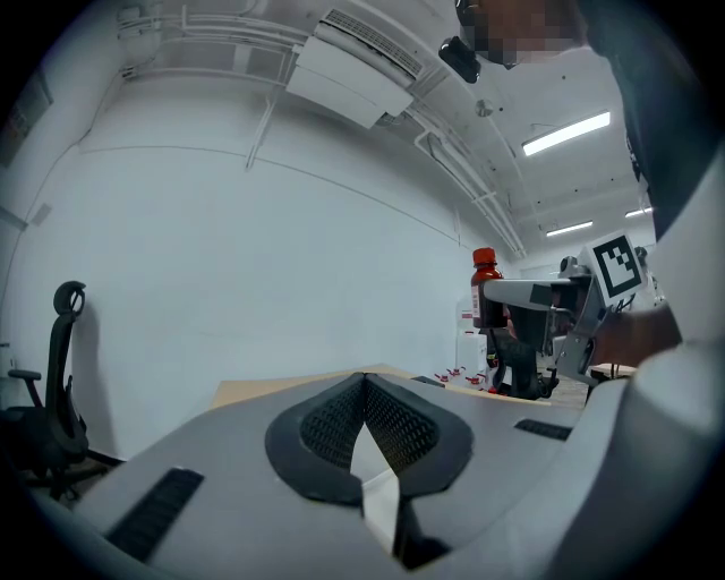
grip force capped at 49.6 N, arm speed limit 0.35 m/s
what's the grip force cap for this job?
49.6 N

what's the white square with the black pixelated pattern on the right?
a fiducial marker tag

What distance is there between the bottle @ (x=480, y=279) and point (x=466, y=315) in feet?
6.7

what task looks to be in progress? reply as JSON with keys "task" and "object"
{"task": "holding an object with a gripper", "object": "dark bottle with a red cap"}

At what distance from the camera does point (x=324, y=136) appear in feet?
4.0

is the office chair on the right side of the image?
no, it's on the left

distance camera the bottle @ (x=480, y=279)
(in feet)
0.6

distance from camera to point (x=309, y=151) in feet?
3.7

